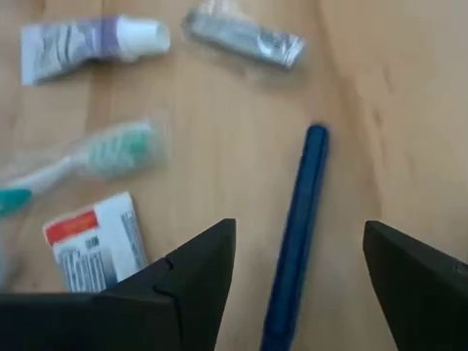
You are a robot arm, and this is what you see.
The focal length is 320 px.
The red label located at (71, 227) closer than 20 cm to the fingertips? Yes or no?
yes
